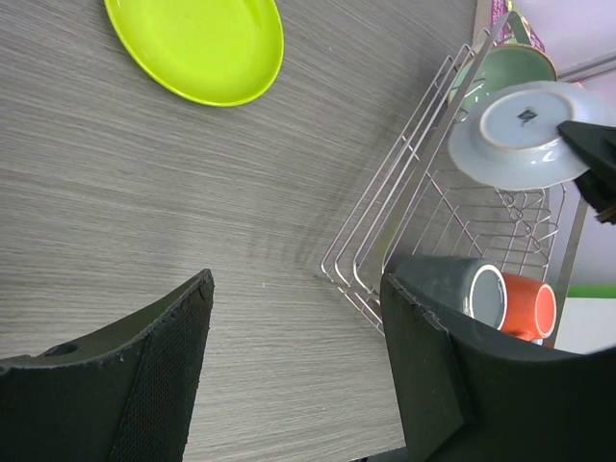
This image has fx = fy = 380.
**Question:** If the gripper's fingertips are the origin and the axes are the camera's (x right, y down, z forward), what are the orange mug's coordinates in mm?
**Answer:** (234, 54, 238)

